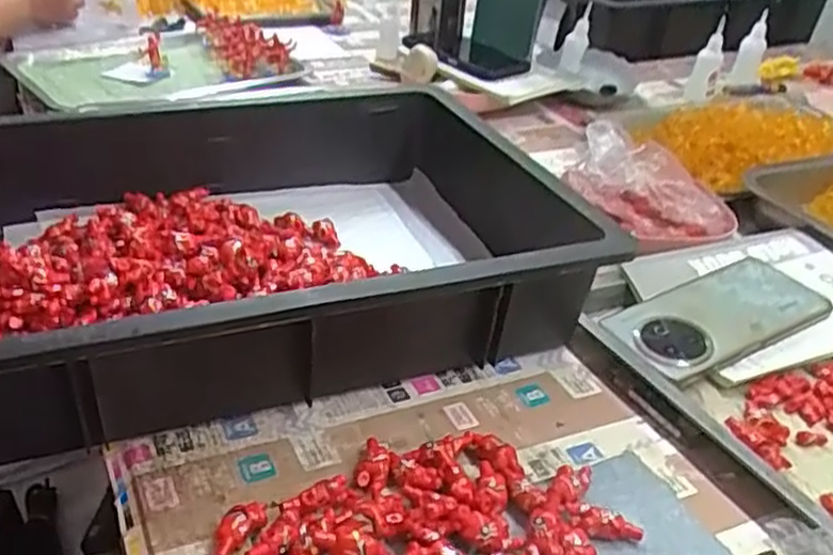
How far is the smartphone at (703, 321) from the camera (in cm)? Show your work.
Edge pixels: (601, 324), (832, 308)
Real size across the line of sight ≈ 16.8 cm
Size in the image = √((832 - 601)² + (324 - 308)²) = 232 px
Focal length ≈ 770 px
Depth = focal length · real size / size in the image = 770 · 16.8 / 232 = 55.8 cm
